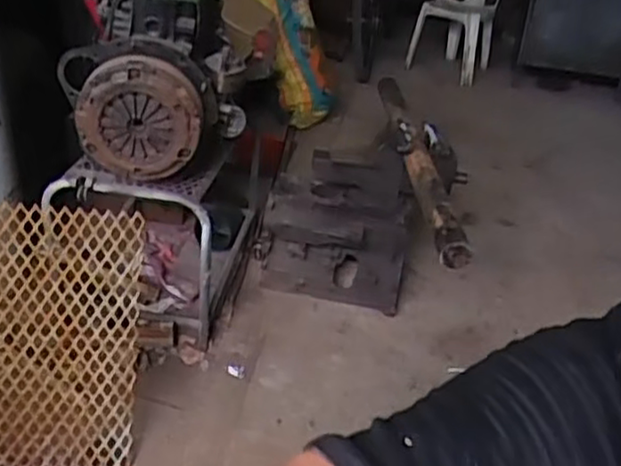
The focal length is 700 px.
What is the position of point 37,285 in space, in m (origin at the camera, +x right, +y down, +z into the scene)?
(-0.604, 0.116, 1.532)

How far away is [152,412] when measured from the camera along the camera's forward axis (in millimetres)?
1827

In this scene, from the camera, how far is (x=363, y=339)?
2.133 metres

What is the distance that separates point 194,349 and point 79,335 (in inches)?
20.19

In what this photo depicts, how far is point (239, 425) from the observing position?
70.94 inches

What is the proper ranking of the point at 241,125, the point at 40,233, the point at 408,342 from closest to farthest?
the point at 40,233 < the point at 241,125 < the point at 408,342

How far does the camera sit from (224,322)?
2153mm

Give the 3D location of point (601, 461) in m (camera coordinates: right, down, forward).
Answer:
(0.127, 0.100, 0.315)

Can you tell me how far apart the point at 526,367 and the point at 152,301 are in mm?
1840

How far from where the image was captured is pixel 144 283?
2.114 metres

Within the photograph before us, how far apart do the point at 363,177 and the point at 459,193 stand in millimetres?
853

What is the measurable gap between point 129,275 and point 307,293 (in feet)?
2.721

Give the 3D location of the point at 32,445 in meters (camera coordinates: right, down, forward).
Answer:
(-0.639, 0.487, 1.591)

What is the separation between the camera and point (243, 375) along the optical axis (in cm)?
197.1

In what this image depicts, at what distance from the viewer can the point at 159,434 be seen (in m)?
1.781

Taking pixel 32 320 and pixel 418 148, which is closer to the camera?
pixel 32 320

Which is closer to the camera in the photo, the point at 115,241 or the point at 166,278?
the point at 115,241

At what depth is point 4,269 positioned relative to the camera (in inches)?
59.84

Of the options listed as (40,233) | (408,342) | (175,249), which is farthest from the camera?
(175,249)

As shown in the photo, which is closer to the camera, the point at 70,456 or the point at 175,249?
the point at 70,456

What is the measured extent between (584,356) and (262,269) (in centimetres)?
196.2

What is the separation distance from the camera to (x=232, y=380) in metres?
1.949

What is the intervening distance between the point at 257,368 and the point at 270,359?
2.22 inches
